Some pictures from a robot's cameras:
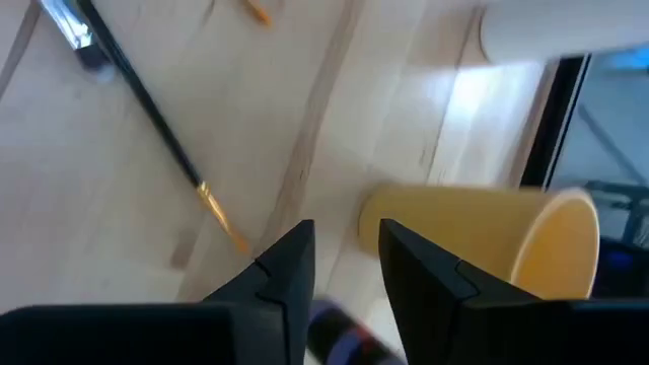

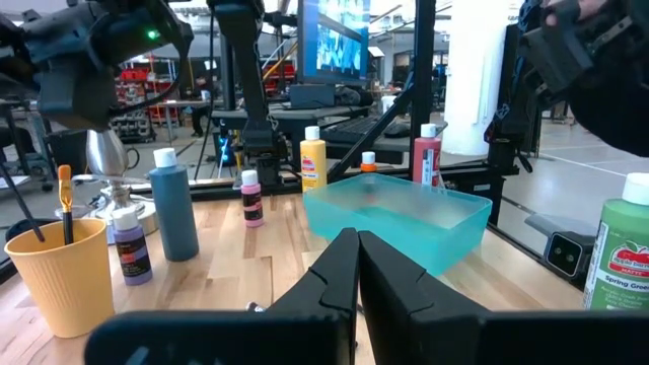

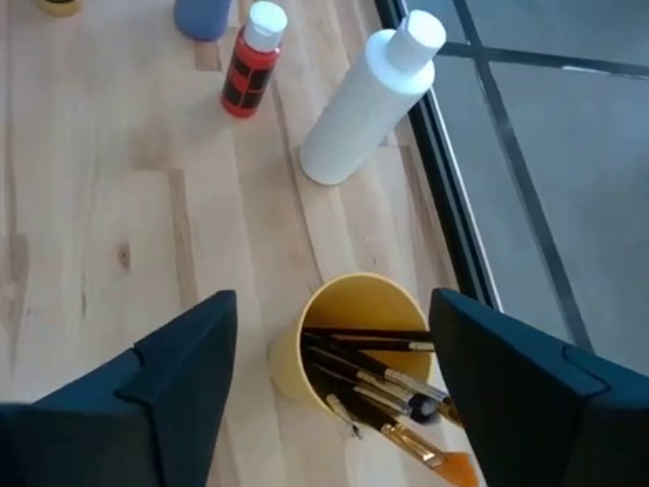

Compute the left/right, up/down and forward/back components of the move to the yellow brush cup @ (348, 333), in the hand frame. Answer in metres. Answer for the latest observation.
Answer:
right 0.020, down 0.107 and forward 0.155
